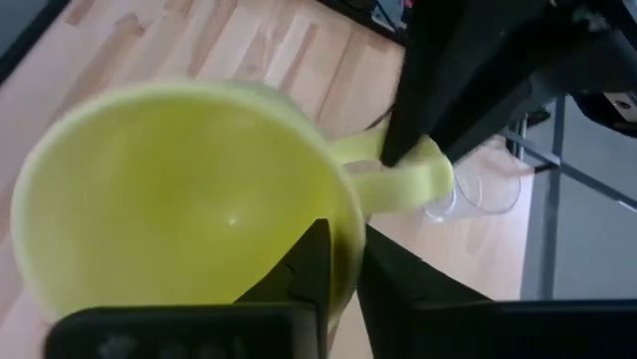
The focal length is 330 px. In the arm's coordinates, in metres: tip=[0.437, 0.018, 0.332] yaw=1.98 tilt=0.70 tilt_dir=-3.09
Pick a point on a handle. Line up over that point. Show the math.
Handle: at (396, 188)
Where the gripper would land: (251, 263)
Error right in the picture ≈ 0.019 m
Error up in the picture ≈ 0.017 m
Picture right, in the arm's axes = (cos(yaw), sin(yaw)) = (cos(1.98), sin(1.98)) = (-0.398, 0.917)
Picture up, in the arm's axes = (-sin(yaw), cos(yaw)) = (-0.917, -0.398)
Move = error right × picture right + error up × picture up = 0.019 × (-0.398, 0.917) + 0.017 × (-0.917, -0.398) = (-0.023, 0.011) m
Target = tip + move = (0.437, 0.018) + (-0.023, 0.011) = (0.414, 0.029) m
Length of the move = √((-0.023)² + 0.011²) = 0.025 m
Lined up before the move (within 0.02 m)? 0.025 ≥ 0.02, so no
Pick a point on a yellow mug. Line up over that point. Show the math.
Yellow mug: at (115, 243)
Where the gripper would land: (251, 263)
Error right in the picture ≈ -0.081 m
Error up in the picture ≈ -0.002 m
Picture right, in the arm's axes = (cos(yaw), sin(yaw)) = (cos(1.98), sin(1.98)) = (-0.398, 0.917)
Picture up, in the arm's axes = (-sin(yaw), cos(yaw)) = (-0.917, -0.398)
Move = error right × picture right + error up × picture up = -0.081 × (-0.398, 0.917) + (-0.002) × (-0.917, -0.398) = (0.034, -0.073) m
Target = tip + move = (0.437, 0.018) + (0.034, -0.073) = (0.471, -0.055) m
Length of the move = √(0.034² + (-0.073)²) = 0.081 m
Lined up before the move (within 0.02 m)? 0.081 ≥ 0.02, so no
